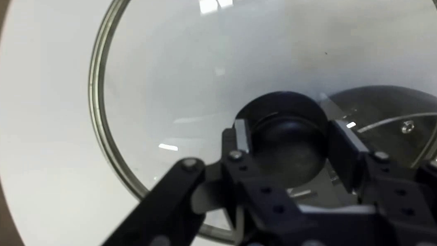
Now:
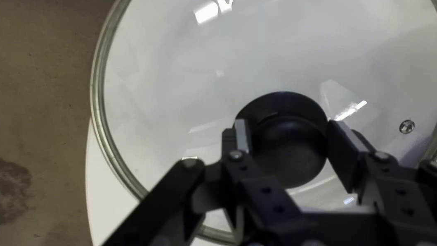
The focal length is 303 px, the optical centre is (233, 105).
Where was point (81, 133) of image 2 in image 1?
hidden
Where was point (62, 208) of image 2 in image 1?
hidden
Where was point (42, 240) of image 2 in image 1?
out of view
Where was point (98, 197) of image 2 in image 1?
[6, 122]
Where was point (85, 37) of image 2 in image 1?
out of view
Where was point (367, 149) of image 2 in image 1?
on the gripper
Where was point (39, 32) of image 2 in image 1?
out of view
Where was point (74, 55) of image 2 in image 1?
hidden
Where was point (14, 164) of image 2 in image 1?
out of view
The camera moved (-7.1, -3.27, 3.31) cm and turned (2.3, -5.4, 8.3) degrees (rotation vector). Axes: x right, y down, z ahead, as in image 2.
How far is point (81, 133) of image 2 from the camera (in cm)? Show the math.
Same point in image 1: hidden, so can't triangulate
Estimated depth ≈ 120.6 cm
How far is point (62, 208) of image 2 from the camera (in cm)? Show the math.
Same point in image 1: hidden, so can't triangulate
Estimated depth ≈ 132.7 cm
